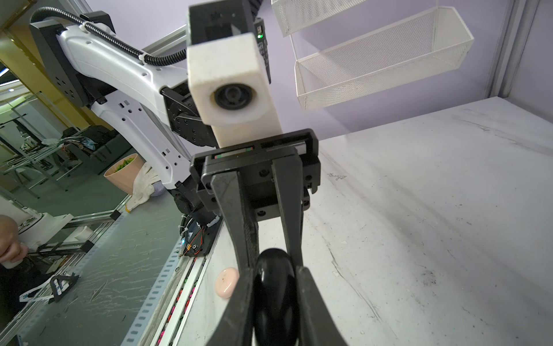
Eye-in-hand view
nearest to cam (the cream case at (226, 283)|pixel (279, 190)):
Pixel (279, 190).
